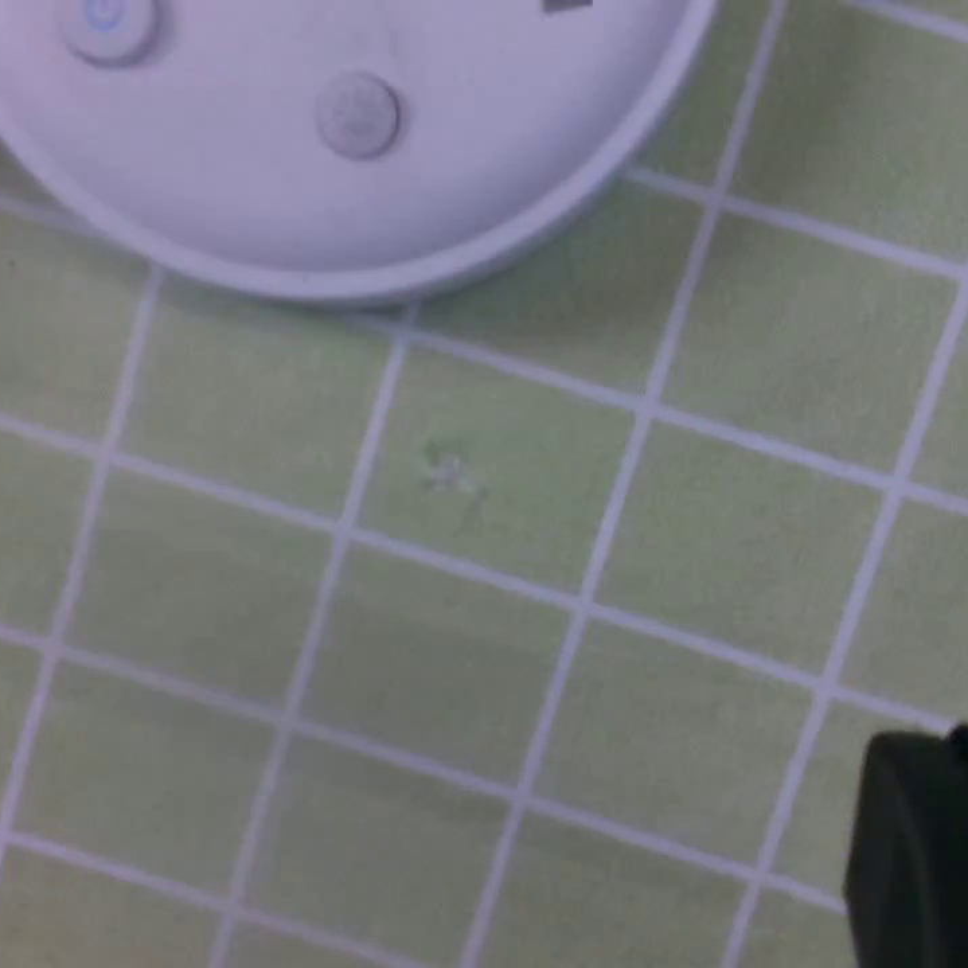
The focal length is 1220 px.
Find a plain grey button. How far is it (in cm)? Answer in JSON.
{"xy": [358, 98], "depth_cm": 19.3}
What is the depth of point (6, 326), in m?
0.233
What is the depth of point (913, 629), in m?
0.232
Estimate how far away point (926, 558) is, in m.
0.231
